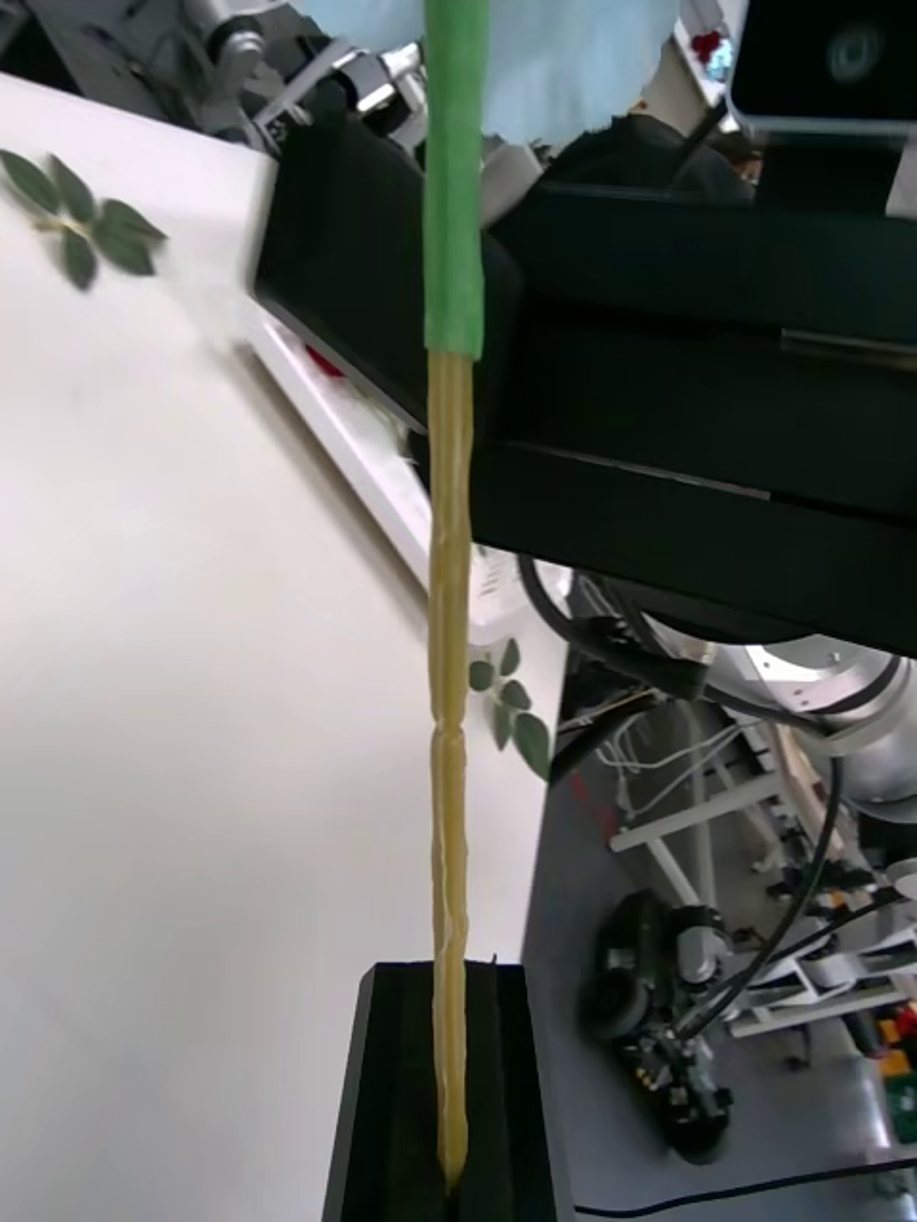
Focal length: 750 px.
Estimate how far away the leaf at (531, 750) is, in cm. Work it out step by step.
Actual size ≈ 5.6 cm
Opposite edges: (531, 715), (531, 770)
Size in pixels = 770 - 715 = 55 px
Depth = focal length · actual size / size in pixels = 750 · 5.6 / 55 = 76.4 cm
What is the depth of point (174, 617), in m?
0.420
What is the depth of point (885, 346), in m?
0.106
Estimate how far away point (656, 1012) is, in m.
2.084
